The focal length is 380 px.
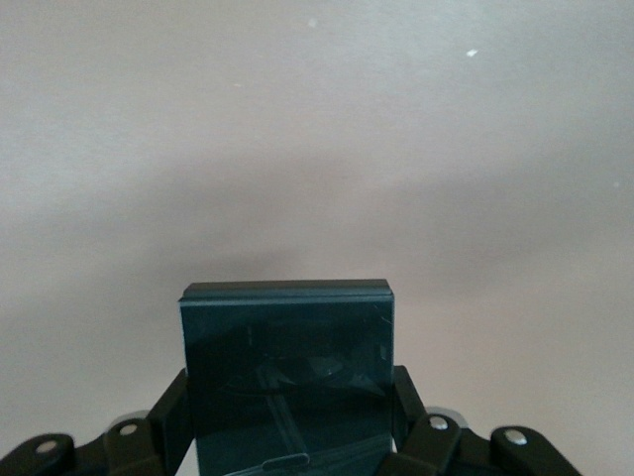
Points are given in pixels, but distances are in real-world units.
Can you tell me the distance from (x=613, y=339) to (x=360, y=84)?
278 mm

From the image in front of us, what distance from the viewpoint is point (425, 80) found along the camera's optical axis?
0.781 ft

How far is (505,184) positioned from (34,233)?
32.6 cm

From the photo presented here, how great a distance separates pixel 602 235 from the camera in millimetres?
273

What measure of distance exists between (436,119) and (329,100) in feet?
0.23

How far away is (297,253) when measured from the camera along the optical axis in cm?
27.2

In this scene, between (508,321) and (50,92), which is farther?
(508,321)

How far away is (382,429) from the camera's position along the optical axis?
0.449 ft

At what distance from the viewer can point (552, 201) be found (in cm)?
26.4

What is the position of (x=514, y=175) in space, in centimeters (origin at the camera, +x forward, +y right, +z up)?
(25.8, 13.2, 4.4)

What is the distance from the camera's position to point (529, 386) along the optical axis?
0.31 meters

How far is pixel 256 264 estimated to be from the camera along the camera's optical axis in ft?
0.90

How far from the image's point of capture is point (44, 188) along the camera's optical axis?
0.25 metres

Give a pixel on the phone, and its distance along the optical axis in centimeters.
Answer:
(287,356), 12.9 centimeters

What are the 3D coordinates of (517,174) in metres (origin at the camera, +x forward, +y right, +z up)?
(0.258, 0.134, 0.044)

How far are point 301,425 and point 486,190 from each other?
200 millimetres

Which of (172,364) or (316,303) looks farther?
(172,364)

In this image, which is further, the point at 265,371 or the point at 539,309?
the point at 539,309
